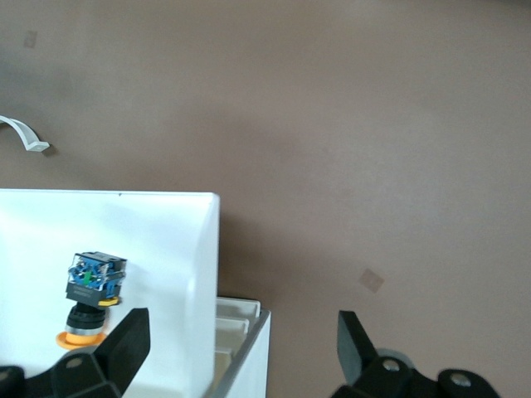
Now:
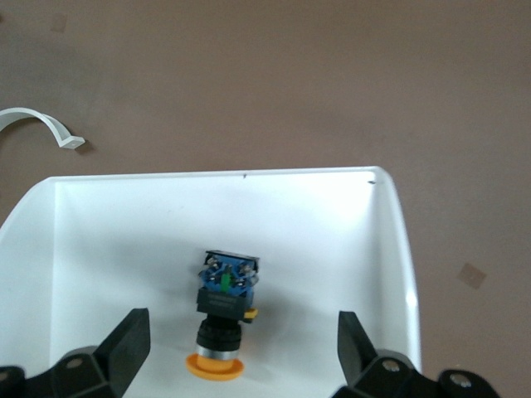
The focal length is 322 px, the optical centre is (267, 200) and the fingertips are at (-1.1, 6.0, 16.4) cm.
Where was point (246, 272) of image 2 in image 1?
[101, 271]
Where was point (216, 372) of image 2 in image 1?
[79, 345]
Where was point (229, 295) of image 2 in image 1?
[88, 287]
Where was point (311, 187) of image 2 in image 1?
[166, 205]
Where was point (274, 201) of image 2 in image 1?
[140, 215]
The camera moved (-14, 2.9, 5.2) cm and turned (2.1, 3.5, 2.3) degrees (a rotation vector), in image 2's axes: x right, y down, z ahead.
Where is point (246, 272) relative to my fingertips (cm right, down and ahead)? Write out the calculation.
In image 1: (101, 271)
Lens distortion: small
Without the rotation = (101, 271) rotated by (-2.1, -3.5, -2.3) degrees = (77, 293)
Disparity in x = 77 - 246 = -169 px
Pixels from centre = 77 - 267 = -190 px
Depth = (focal length * move right - pixels from centre * move ahead) / disparity = (322 * (-14) - (-190) * 5.2) / (-169) = (-4508 - (-988)) / (-169) = -3520 / (-169) = 20.8 cm
Right of the camera = (x - centre x) * depth / focal length = (246 - 267) * 20.8 / 322 = -1.4 cm
Down from the camera = (y - centre y) * depth / focal length = (272 - 200) * 20.8 / 322 = 4.7 cm
Offset = (right, down, depth) - fingertips = (-1.4, 4.7, 20.8) - (-1.1, 6.0, 16.4) = (-0.3, -1.3, 4.4) cm
Between the fingers? no
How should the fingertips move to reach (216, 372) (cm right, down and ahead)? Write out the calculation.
In image 1: (79, 345)
Lens distortion: small
Without the rotation = (79, 345) rotated by (-2.1, -3.5, -2.3) degrees = (54, 374)
Disparity in x = 54 - 216 = -162 px
Pixels from centre = 54 - 267 = -213 px
Depth = (focal length * move right - pixels from centre * move ahead) / disparity = (322 * (-14) - (-213) * 5.2) / (-162) = (-4508 - (-1107.6)) / (-162) = -3400.4 / (-162) = 21.0 cm
Right of the camera ≈ -3.3 cm
Down from the camera ≈ 11.4 cm
Offset = (right, down, depth) - fingertips = (-3.3, 11.4, 21.0) - (-1.1, 6.0, 16.4) = (-2.2, 5.4, 4.6) cm
Between the fingers? no
